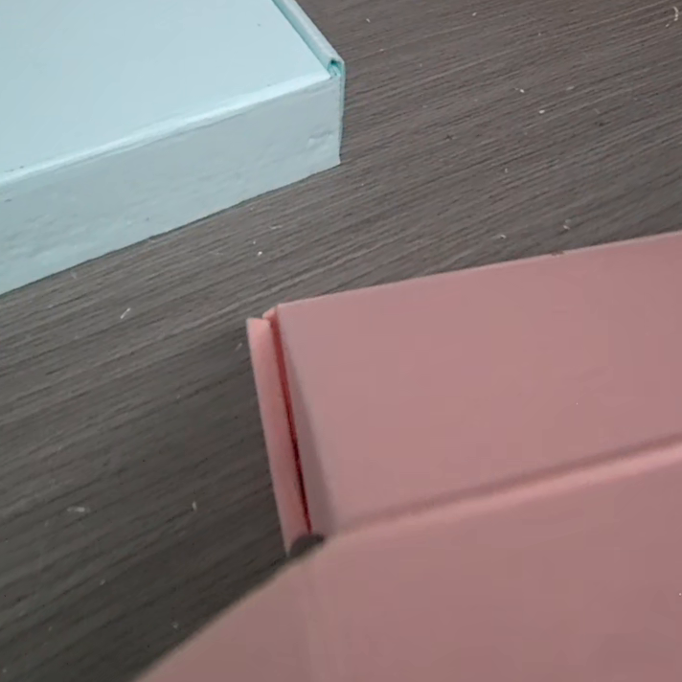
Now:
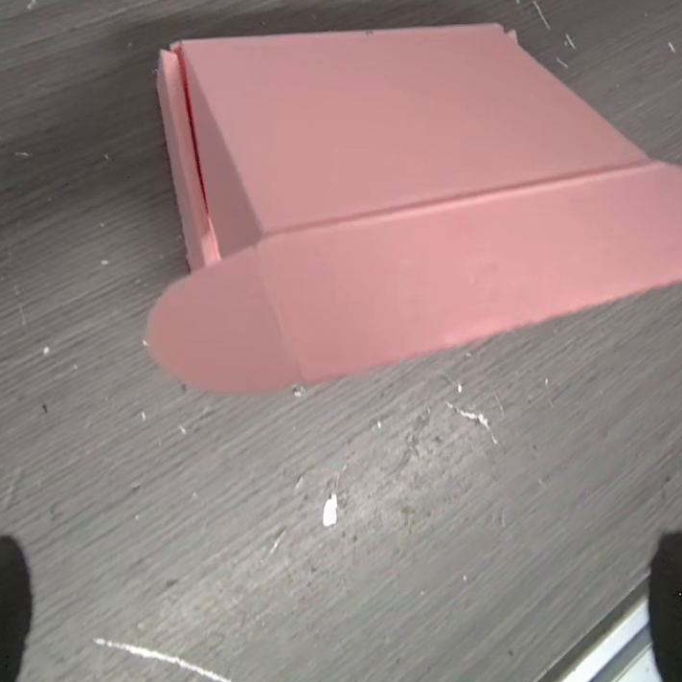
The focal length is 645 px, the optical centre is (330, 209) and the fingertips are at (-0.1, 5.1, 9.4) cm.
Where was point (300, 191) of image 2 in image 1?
[426, 455]
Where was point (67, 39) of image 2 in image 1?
[161, 349]
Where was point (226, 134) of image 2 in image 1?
[312, 402]
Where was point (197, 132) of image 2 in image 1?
[294, 420]
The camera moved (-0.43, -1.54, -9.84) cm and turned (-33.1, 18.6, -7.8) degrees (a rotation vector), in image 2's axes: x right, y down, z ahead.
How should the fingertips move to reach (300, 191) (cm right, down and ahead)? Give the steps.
Same point in image 1: (426, 455)
Lens distortion: small
Corrected for the turn = (426, 455) rotated by (33.1, -18.6, 7.8) degrees = (202, 63)
Disparity in y = 63 − 191 = -128 px
Pixels from centre = 63 − 209 = -146 px
Depth = (focal length × move down − pixels from centre × move ahead) / disparity = (645 × (-1.54) − (-146) × (-9.84)) / (-128) = (-993.3 − 1436.64) / (-128) = -2429.94 / (-128) = 19.0 cm
Right of the camera = (x − centre x) × depth / focal length = (300 − 330) × 19.0 / 645 = -0.9 cm
Down from the camera = (y − centre y) × depth / focal length = (191 − 209) × 19.0 / 645 = -0.5 cm
From the fingertips = (right, down, depth) − fingertips = (-0.9, -0.5, 19.0) − (-0.1, 5.1, 9.4) = (-0.8, -5.6, 9.6) cm
Between the fingers? no
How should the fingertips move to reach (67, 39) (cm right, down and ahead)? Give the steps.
Same point in image 1: (161, 349)
Lens distortion: small
Corrected for the turn = (161, 349) rotated by (33.1, -18.6, 7.8) degrees = (-112, -97)
Disparity in x = -112 − 67 = -179 px
Pixels from centre = -112 − 330 = -442 px
Depth = (focal length × move right − pixels from centre × move ahead) / disparity = (645 × (-0.43) − (-442) × (-9.84)) / (-179) = (-277.35 − 4349.28) / (-179) = -4626.63 / (-179) = 25.8 cm
Right of the camera ≈ -10.6 cm
Down from the camera ≈ -6.4 cm
From the fingertips = (right, down, depth) − fingertips = (-10.6, -6.4, 25.8) − (-0.1, 5.1, 9.4) = (-10.5, -11.5, 16.4) cm
Between the fingers? no
